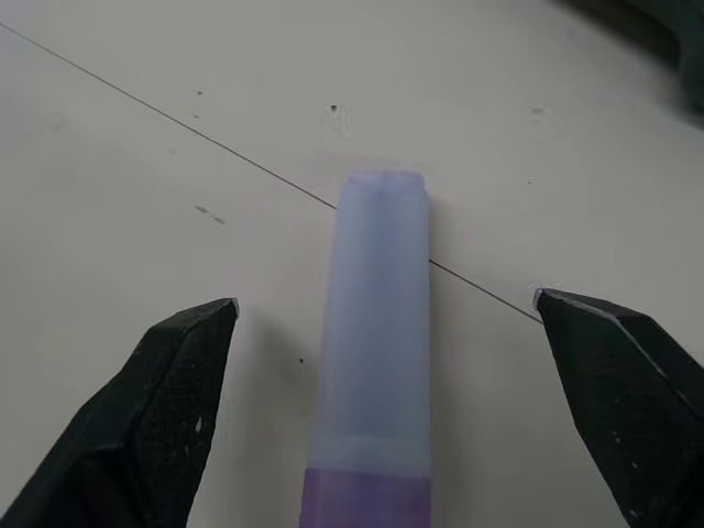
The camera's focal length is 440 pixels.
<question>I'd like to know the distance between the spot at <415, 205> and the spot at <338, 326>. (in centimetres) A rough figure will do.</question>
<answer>4</answer>
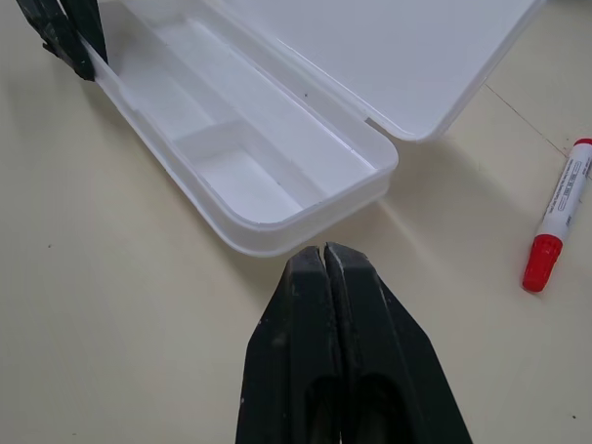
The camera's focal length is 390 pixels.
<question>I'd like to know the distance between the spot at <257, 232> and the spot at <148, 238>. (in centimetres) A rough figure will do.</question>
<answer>6</answer>
